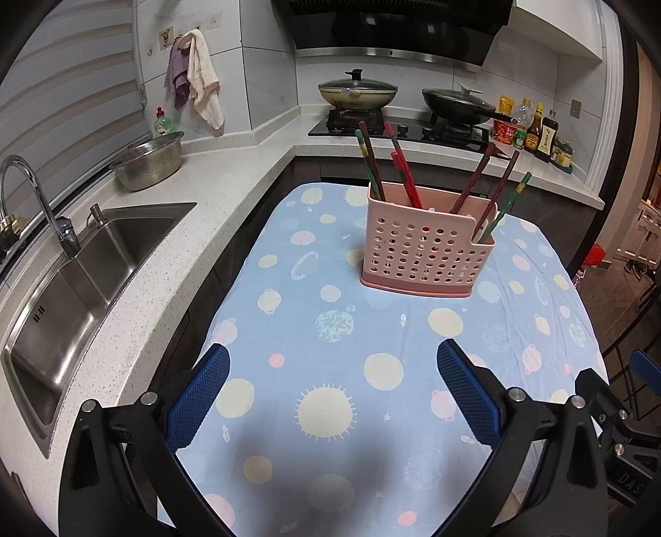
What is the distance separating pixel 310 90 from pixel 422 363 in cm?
130.4

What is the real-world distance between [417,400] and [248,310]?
25.0cm

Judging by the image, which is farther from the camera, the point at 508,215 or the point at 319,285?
the point at 508,215

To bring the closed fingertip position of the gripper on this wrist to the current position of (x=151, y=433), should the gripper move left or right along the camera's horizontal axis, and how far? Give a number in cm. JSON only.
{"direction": "left", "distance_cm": 5.0}

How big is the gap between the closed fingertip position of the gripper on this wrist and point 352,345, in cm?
19.3

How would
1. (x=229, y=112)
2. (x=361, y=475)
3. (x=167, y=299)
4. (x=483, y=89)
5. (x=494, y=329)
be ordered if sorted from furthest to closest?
1. (x=483, y=89)
2. (x=229, y=112)
3. (x=494, y=329)
4. (x=167, y=299)
5. (x=361, y=475)

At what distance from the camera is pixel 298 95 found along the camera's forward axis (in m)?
1.088

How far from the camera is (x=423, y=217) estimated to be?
28.0cm

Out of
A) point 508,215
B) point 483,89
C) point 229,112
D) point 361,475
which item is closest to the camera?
point 361,475

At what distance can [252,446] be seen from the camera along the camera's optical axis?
0.217 metres

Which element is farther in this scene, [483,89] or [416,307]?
[483,89]

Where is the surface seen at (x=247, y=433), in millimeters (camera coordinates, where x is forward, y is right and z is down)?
(228, -93, 183)

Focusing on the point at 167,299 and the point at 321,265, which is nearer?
the point at 167,299

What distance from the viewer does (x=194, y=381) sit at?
0.256 ft

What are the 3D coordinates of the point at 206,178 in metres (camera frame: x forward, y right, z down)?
(0.572, -0.321, -0.231)

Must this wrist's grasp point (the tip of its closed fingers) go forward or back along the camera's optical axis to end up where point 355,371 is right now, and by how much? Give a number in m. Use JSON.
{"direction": "forward", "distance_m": 0.155}

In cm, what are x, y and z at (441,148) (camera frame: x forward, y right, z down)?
(71.9, 36.6, -39.6)

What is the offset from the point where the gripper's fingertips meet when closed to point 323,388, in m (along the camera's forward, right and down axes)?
(0.139, -0.009, 0.104)

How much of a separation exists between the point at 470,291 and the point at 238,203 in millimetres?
446

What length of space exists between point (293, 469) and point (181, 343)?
22.6cm

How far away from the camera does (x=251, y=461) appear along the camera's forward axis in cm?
20.4

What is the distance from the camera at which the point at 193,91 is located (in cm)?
57.1

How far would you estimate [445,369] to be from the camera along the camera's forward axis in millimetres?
99

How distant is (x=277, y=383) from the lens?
27.3 centimetres

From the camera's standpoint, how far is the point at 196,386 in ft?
0.253

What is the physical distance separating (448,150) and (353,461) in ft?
2.779

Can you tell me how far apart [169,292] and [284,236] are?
0.237m
